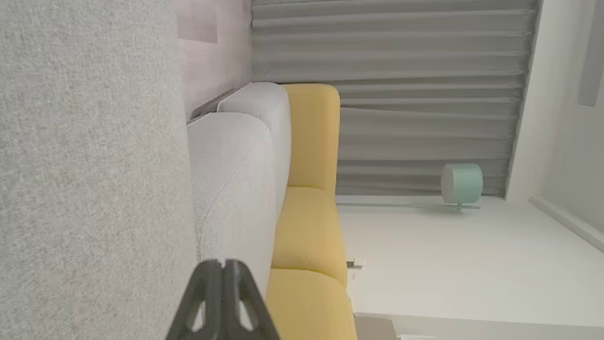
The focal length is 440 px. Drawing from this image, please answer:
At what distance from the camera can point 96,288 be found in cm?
19.4

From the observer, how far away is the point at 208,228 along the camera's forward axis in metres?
0.66

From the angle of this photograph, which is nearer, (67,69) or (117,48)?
(67,69)

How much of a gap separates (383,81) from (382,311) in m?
2.10

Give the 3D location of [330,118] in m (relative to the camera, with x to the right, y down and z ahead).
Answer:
(0.164, -0.304, 2.895)

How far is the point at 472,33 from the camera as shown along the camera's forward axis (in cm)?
359.7

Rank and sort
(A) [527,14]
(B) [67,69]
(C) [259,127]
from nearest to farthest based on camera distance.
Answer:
(B) [67,69]
(C) [259,127]
(A) [527,14]

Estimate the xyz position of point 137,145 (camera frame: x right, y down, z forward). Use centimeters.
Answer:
(-9.5, -1.5, 25.3)

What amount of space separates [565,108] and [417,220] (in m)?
1.33

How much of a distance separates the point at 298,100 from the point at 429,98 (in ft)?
4.22

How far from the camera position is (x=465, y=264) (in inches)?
103.91

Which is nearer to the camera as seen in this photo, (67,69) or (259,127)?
(67,69)

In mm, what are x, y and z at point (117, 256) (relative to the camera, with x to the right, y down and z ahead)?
(-95, 44, 217)

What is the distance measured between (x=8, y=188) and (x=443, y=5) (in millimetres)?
3765

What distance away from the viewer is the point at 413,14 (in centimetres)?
358.0

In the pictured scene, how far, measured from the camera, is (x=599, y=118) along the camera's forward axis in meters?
3.23

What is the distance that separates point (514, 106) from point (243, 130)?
2.95 metres

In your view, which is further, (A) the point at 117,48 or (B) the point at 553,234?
(B) the point at 553,234

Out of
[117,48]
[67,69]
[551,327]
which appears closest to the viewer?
[67,69]

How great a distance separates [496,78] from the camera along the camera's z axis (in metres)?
3.67

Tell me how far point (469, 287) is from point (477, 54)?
1945mm

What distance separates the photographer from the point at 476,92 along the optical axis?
3.69 metres

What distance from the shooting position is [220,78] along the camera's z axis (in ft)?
7.75
